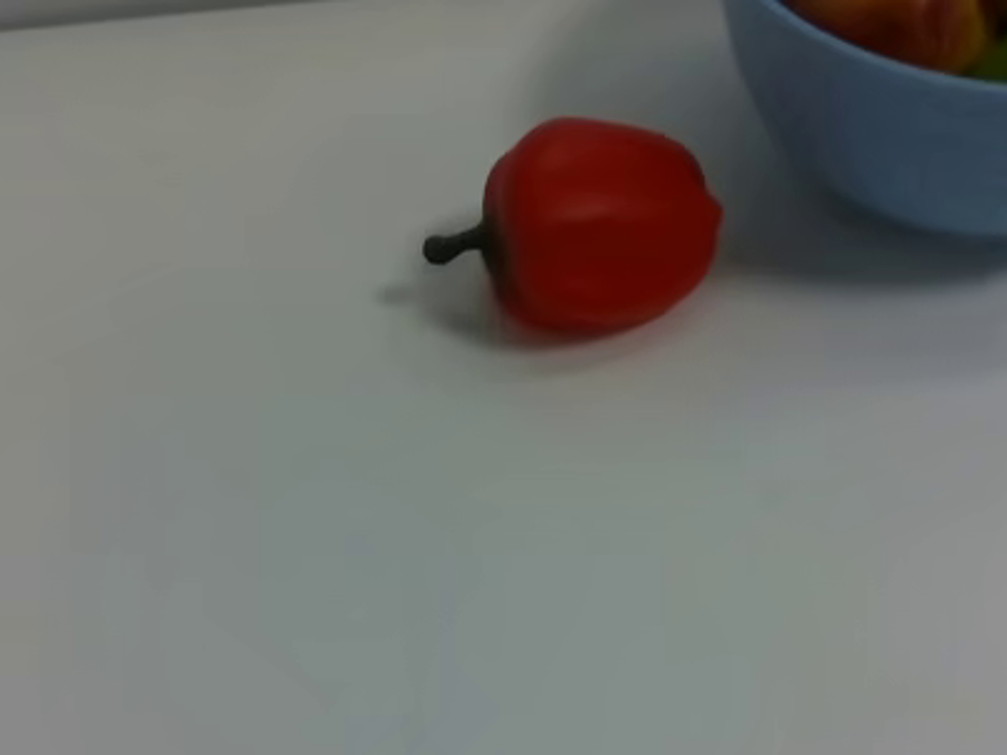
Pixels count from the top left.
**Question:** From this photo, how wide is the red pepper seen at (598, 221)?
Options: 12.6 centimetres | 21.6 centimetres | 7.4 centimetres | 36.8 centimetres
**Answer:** 7.4 centimetres

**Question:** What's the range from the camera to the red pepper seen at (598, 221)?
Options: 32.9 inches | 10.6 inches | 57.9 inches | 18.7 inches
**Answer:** 18.7 inches

